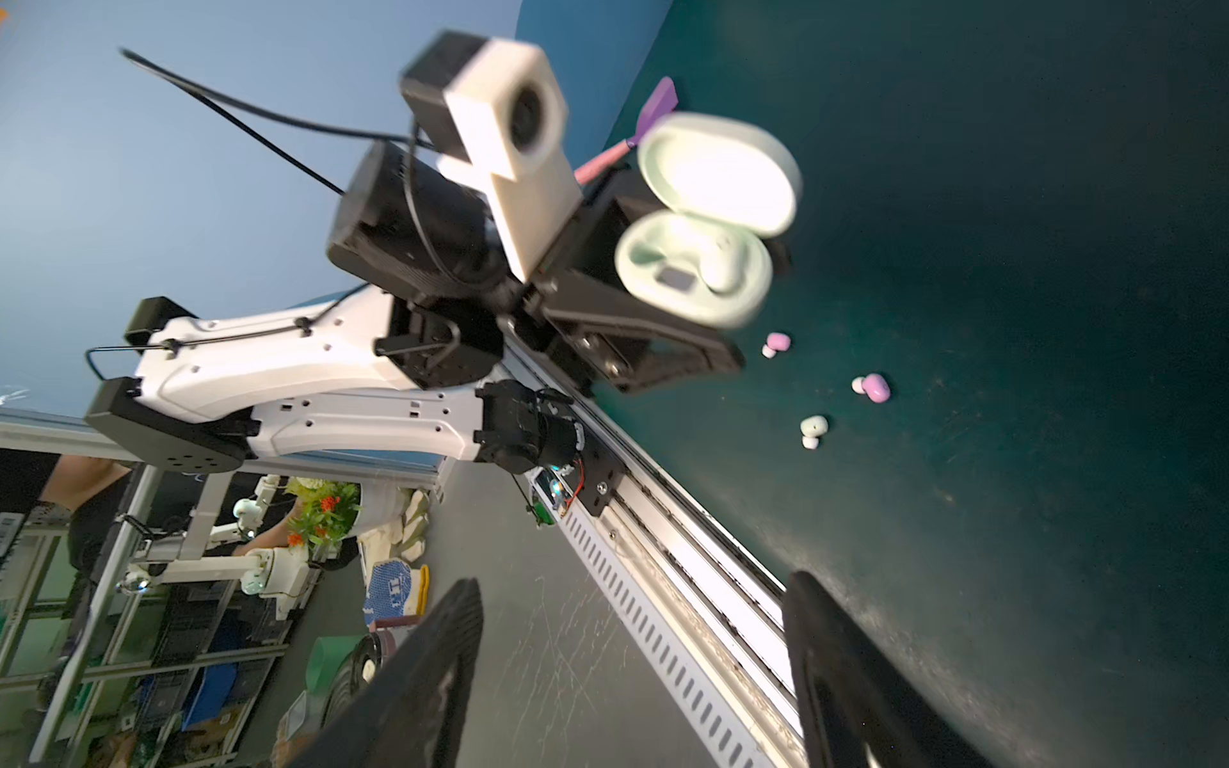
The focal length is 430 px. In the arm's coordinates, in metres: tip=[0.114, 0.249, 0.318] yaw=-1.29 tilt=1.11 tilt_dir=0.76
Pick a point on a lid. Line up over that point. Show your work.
Lid: pixel (719, 169)
Going straight down, the gripper lands at: (917, 576)
Gap right in the image: about 0.028 m (measured in the arm's xy plane; from this camera angle, the point appears left of the landing spot)
Gap up in the image: about 0.116 m
Image right, in the arm's axes = (cos(yaw), sin(yaw)) = (cos(-1.29), sin(-1.29)) = (0.277, -0.961)
Image up, in the arm's axes = (-sin(yaw), cos(yaw)) = (0.961, 0.277)
Move = gap right * image right + gap up * image up = 0.028 * (0.277, -0.961) + 0.116 * (0.961, 0.277) = (0.119, 0.005) m
Goal = tip + move = (0.114, 0.249) + (0.119, 0.005) = (0.233, 0.254) m
Length of the move = sqrt(0.119^2 + 0.005^2) = 0.119 m
Lined up already (within 0.02 m)? 0.119 >= 0.02, so no
